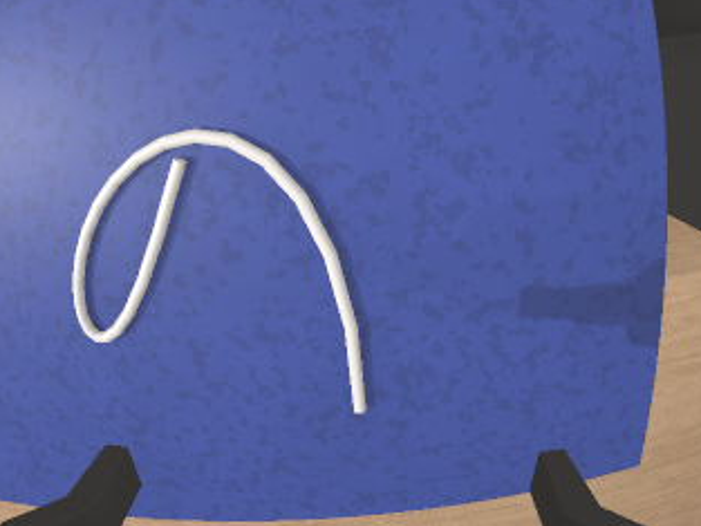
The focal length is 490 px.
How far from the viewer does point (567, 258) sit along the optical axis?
20.1 centimetres

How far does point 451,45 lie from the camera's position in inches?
6.85

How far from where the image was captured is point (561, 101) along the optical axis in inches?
7.00

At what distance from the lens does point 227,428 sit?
244mm

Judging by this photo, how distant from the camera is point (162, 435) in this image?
25.0cm

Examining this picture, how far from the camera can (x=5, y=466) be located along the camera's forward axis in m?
0.280

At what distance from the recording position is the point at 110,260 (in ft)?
0.704

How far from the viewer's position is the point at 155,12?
0.175m

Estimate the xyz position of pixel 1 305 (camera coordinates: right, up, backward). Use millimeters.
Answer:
(-200, -24, -229)

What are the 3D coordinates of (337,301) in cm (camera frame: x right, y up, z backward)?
(-0.6, -1.6, -20.9)

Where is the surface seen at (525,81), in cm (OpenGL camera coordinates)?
(6.9, 7.2, -17.6)

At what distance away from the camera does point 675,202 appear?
0.632 metres
